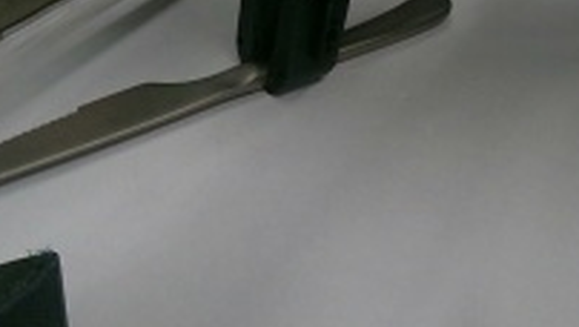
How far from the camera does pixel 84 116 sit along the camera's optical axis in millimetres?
202

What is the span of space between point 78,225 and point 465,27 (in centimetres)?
18.5

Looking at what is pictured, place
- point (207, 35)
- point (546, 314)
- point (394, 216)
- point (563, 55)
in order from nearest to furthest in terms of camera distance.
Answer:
point (546, 314) → point (394, 216) → point (207, 35) → point (563, 55)

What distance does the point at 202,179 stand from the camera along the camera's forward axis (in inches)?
7.58

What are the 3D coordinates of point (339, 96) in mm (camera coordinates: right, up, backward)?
(18, 24, -231)

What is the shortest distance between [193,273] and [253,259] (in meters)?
0.017

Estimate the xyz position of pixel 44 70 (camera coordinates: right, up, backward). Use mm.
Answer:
(-84, 31, -222)

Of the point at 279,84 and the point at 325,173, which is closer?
the point at 325,173

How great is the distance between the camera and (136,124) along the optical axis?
0.202 meters

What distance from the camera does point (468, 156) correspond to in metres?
0.215

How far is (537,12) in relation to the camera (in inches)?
11.54

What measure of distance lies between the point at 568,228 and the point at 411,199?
0.170 ft

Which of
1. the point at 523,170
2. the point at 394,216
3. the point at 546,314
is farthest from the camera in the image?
the point at 523,170

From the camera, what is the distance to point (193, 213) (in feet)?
0.597

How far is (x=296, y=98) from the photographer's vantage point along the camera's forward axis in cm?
22.6

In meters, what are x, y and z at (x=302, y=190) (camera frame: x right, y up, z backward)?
(0.004, -0.009, -0.193)

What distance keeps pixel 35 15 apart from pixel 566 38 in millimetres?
220

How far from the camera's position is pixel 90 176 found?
0.188 meters

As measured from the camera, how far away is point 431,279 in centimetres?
17.4

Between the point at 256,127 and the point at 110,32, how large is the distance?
2.87 inches

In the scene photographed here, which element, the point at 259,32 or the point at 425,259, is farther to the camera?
the point at 259,32

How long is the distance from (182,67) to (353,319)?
118 mm

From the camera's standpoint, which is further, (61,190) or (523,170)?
(523,170)
